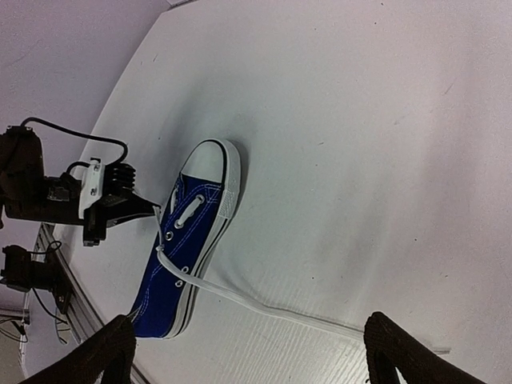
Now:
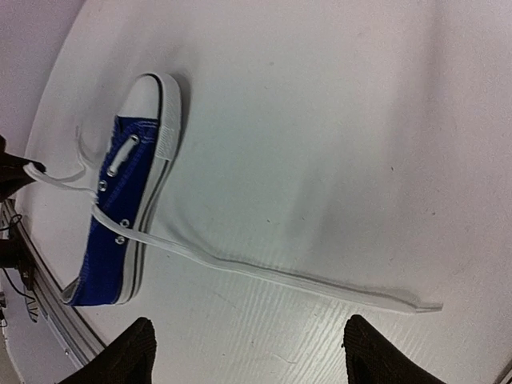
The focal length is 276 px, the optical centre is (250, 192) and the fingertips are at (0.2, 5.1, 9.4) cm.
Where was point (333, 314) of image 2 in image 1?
[360, 355]
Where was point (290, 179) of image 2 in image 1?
[333, 244]
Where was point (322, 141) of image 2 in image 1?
[361, 213]
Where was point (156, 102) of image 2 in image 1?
[221, 168]
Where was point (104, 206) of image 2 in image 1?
[170, 253]
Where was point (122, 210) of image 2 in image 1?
[185, 259]
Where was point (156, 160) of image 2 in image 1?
[218, 218]
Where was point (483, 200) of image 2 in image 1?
[488, 266]
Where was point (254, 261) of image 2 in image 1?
[298, 309]
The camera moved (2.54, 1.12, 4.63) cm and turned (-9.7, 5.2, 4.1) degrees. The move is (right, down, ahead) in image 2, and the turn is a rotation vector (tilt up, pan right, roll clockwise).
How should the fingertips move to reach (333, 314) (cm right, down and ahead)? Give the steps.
In image 1: (360, 355)
Lens distortion: too large to triangulate
Depth ≈ 17.7 cm
Right of the camera ≈ 5.9 cm
Down from the camera ≈ 8.6 cm
From the fingertips = (right, down, depth) - fingertips = (5.9, 8.6, 17.7) - (0.2, 5.1, 9.4) = (5.7, 3.5, 8.3) cm
Between the fingers? no
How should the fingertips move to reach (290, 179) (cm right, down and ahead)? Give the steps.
In image 1: (333, 244)
Lens distortion: too large to triangulate
Depth ≈ 20.4 cm
Right of the camera = (x - centre x) · depth / focal length = (290 - 250) · 20.4 / 276 = 3.0 cm
Down from the camera = (y - centre y) · depth / focal length = (179 - 192) · 20.4 / 276 = -1.0 cm
From the fingertips = (right, down, depth) - fingertips = (3.0, -1.0, 20.4) - (0.2, 5.1, 9.4) = (2.8, -6.1, 11.0) cm
Between the fingers? no
